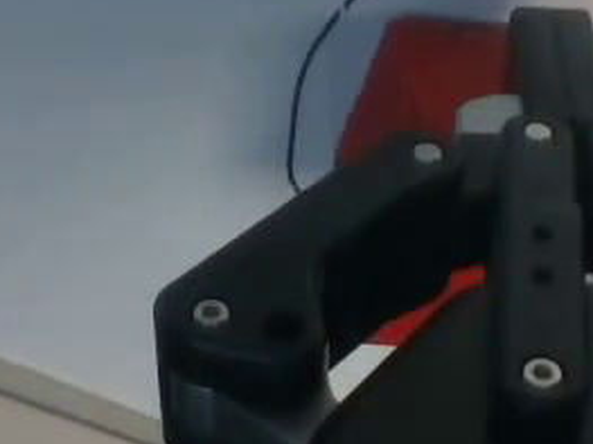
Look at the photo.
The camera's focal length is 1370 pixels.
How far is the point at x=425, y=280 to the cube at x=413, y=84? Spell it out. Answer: Eighty millimetres.
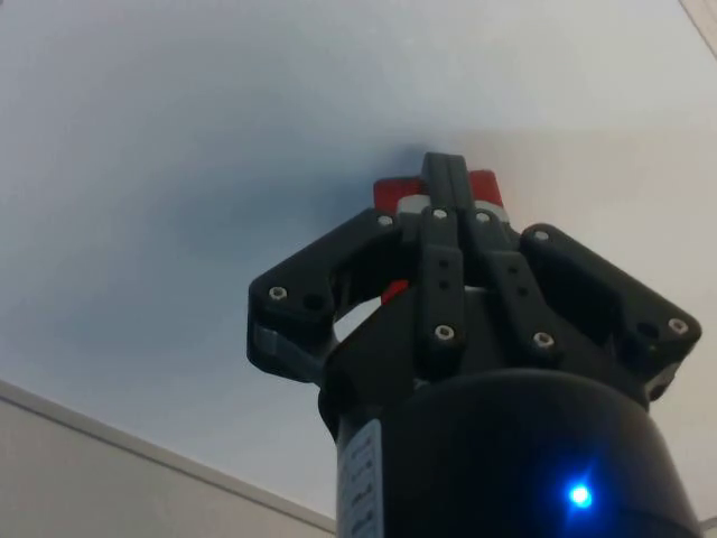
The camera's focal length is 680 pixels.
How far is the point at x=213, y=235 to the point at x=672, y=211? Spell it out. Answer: Two hundred millimetres.
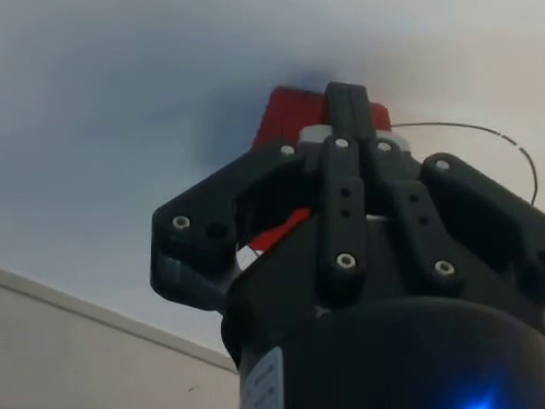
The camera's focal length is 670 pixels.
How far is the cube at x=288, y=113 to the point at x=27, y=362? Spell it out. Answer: Three hundred twenty-eight millimetres.
